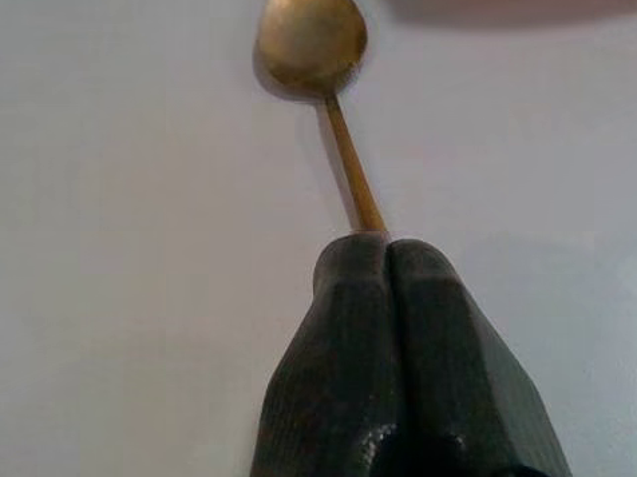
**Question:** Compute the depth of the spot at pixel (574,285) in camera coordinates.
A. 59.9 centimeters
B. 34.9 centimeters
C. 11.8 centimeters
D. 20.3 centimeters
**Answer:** C

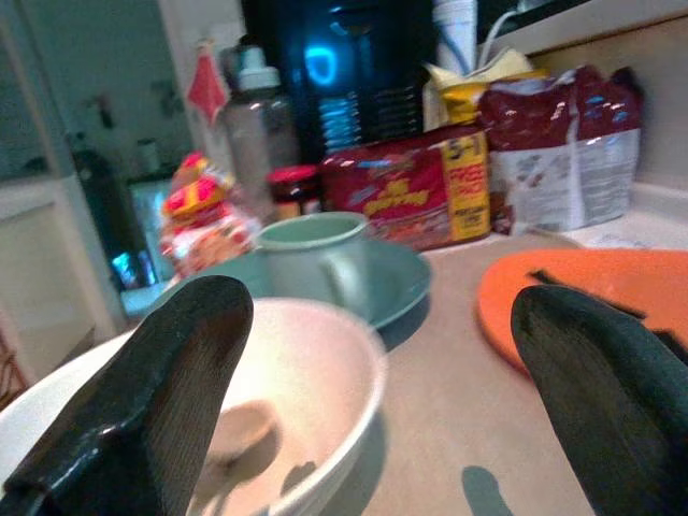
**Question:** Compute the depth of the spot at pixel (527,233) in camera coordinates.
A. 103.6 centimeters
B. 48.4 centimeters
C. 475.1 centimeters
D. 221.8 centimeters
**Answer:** B

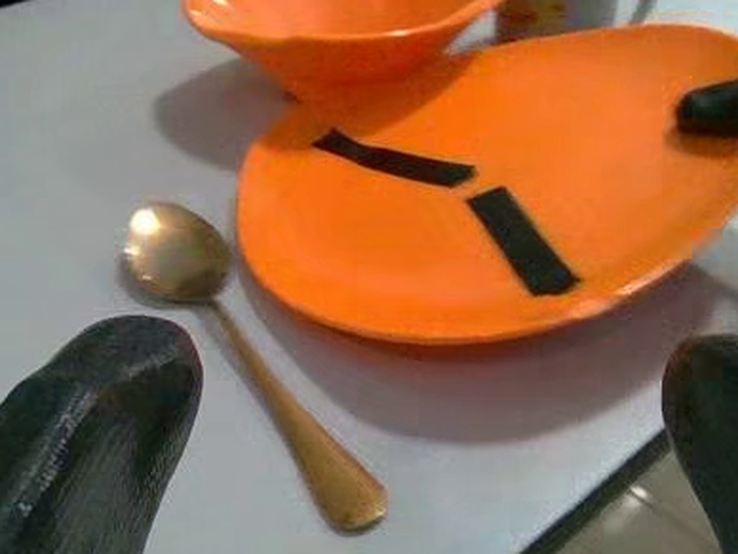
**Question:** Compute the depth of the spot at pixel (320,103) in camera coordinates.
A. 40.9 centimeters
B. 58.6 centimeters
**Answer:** A

